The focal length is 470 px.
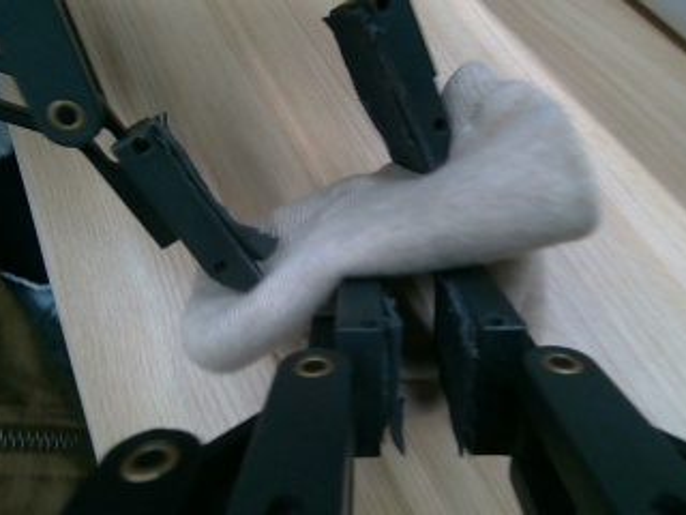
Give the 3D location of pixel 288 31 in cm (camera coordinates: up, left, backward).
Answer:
(8.6, 2.1, -17.9)

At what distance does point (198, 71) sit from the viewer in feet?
0.572

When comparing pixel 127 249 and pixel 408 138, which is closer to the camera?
pixel 408 138

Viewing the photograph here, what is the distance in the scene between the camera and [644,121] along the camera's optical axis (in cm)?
14.6

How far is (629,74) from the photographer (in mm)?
155

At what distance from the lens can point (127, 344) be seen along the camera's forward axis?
0.134m

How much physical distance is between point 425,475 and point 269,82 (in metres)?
0.137

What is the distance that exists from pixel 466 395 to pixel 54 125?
78 millimetres

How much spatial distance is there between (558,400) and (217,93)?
0.154m

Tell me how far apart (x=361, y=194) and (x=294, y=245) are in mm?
17

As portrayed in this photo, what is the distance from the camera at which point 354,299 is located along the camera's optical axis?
75mm

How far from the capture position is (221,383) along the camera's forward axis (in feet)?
0.414

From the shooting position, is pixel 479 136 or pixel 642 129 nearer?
pixel 479 136

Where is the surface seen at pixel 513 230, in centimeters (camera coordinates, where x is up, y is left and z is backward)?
(0.4, -2.8, -7.4)

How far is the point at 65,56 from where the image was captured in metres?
0.076

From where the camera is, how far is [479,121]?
0.084 meters

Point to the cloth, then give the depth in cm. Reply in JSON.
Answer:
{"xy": [429, 226], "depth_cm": 7.6}
